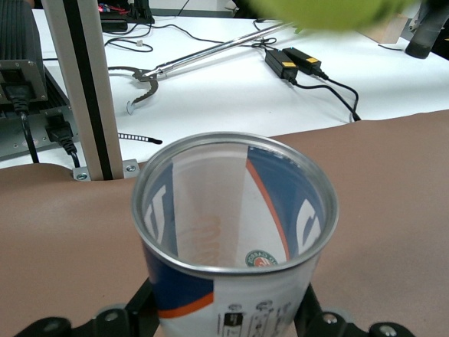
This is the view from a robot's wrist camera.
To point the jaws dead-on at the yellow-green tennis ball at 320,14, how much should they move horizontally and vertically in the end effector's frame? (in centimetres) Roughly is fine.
Right 6 cm; up 17 cm
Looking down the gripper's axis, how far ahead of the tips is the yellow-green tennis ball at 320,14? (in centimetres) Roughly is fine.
4 cm
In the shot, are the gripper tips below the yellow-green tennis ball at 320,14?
Yes
